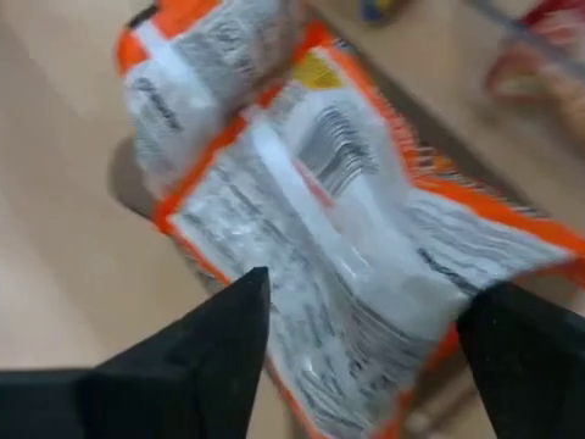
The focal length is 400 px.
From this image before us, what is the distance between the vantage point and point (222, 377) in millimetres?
69

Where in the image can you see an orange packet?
(346,245)

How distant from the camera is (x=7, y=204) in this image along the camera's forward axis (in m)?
0.347

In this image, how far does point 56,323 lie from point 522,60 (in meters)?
0.351

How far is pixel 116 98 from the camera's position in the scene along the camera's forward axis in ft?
1.092

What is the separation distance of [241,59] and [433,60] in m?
0.151

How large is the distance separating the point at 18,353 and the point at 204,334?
31.4 centimetres

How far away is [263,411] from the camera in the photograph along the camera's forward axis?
236mm

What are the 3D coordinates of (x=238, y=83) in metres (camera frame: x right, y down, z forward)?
(-0.020, -0.052, 0.153)

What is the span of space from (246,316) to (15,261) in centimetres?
32.5

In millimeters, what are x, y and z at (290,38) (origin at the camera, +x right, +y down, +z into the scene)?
(0, -71, 156)

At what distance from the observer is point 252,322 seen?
8.5cm

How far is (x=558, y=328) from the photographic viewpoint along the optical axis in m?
0.066

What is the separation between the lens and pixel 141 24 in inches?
5.88

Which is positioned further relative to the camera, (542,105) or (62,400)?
(542,105)

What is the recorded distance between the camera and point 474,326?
0.087 metres

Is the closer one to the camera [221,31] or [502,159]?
[221,31]

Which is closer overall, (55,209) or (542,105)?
(542,105)
